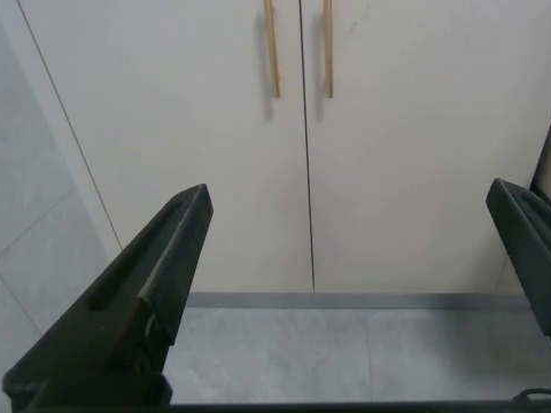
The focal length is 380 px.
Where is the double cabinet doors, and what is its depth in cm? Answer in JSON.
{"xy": [302, 138], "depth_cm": 64.3}
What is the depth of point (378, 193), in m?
0.709
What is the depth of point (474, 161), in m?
0.665
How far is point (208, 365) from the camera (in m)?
0.872
